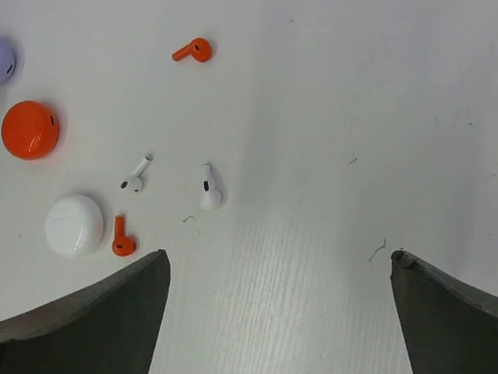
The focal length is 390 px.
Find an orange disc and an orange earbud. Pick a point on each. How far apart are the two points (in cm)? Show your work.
Orange disc: pixel (30, 125), depth ≈ 31.4 cm
Orange earbud: pixel (200, 49), depth ≈ 27.9 cm
Gap across the image ≈ 15.2 cm
Depth gap = 31.4 - 27.9 = 3.5 cm
Distance = sqrt(gap across the image^2 + depth gap^2) = sqrt(15.2^2 + 3.5^2) = 15.6 cm
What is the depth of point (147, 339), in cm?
12.5
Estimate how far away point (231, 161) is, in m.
0.277
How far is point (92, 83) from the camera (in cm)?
32.1
